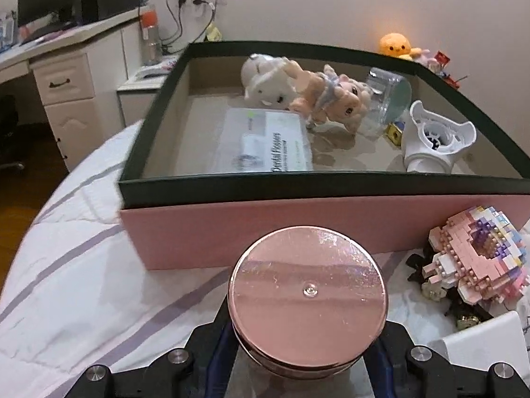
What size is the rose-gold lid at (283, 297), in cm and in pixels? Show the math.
Actual span: about 4.8 cm
Opposite edges: (228, 295), (387, 301)
Apparent span = sqrt((387 - 228)^2 + (301 - 295)^2) = 159 px
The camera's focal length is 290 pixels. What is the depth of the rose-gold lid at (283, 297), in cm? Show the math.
Distance from the camera = focal length * actual span / apparent span = 290 * 4.8 / 159 = 8.8 cm
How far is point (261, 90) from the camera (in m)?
0.233
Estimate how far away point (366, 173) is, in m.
0.121
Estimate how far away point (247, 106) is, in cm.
26.4
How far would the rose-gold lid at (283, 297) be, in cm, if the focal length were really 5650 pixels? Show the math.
Distance from the camera = focal length * actual span / apparent span = 5650 * 4.8 / 159 = 170.6 cm
